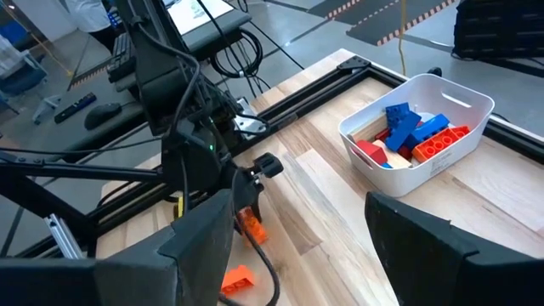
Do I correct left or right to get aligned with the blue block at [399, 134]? Right
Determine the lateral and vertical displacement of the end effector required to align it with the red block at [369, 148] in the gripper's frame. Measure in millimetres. 137 millimetres to the right, 89 millimetres down
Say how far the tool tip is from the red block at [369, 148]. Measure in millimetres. About 359 millimetres
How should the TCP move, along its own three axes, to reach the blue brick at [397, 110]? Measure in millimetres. 195 millimetres to the right, 38 millimetres down, 368 millimetres forward
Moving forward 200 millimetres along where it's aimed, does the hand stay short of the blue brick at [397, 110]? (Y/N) Y
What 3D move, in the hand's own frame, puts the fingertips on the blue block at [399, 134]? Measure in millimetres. 184 millimetres to the right, 67 millimetres down, 322 millimetres forward
